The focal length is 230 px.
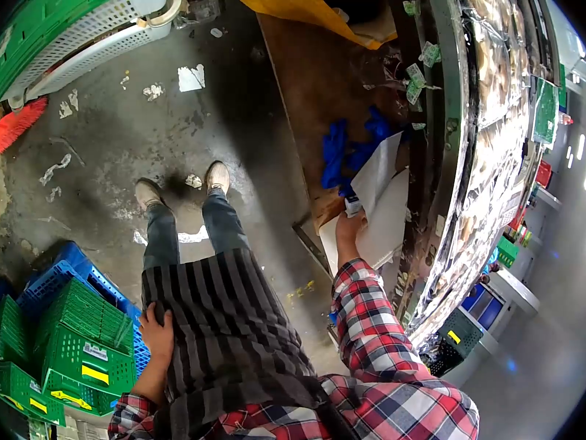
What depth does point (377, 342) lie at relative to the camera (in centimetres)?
24.5

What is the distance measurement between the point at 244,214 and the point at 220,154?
0.308 m

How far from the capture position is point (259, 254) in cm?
120.4

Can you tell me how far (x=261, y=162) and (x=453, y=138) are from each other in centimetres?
85.4

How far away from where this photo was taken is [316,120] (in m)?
0.489

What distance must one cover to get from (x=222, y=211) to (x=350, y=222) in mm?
466

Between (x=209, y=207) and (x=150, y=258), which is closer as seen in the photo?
(x=150, y=258)

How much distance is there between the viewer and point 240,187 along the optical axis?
954mm

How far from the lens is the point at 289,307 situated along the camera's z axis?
156.9 centimetres

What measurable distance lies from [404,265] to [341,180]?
1.031 feet

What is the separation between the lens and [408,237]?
32.6 cm

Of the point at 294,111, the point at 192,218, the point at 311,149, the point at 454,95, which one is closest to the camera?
the point at 454,95

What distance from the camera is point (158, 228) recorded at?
68.1 centimetres

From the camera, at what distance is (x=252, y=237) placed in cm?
111.8

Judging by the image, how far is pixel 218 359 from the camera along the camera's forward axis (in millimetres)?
333

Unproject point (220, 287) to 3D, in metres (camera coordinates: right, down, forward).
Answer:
(-0.177, 0.166, 0.513)

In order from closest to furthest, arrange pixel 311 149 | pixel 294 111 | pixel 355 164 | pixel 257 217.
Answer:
pixel 294 111
pixel 311 149
pixel 355 164
pixel 257 217

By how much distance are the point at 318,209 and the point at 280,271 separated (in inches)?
31.85

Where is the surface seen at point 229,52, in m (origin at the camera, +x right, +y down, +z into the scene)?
(-0.230, -0.616, 0.637)

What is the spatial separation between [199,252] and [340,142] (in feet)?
2.695

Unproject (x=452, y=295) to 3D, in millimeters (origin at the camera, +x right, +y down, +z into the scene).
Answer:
(509, 239, 558)

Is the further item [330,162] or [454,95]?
[330,162]

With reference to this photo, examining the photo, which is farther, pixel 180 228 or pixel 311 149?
pixel 180 228
